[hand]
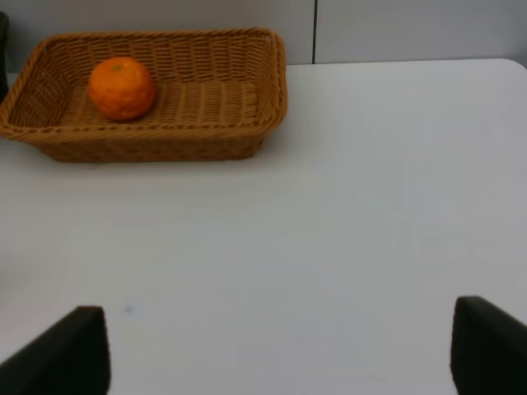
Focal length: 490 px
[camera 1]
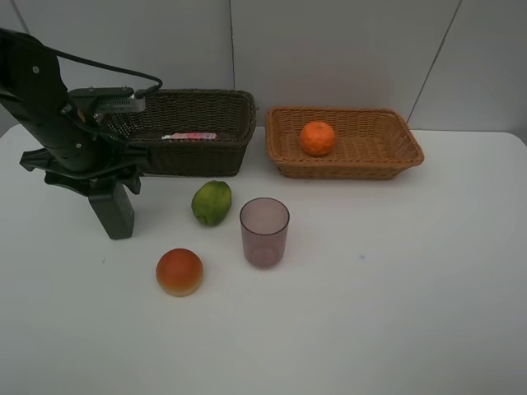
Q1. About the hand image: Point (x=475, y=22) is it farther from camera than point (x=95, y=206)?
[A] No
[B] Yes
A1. [B] Yes

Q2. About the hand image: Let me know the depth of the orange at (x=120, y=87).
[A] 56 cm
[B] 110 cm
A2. [A] 56 cm

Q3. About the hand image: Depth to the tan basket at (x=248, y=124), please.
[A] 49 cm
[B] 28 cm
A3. [A] 49 cm

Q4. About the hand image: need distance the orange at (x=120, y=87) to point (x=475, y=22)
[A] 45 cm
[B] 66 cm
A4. [A] 45 cm

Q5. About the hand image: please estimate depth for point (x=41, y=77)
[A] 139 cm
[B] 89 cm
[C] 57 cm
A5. [C] 57 cm

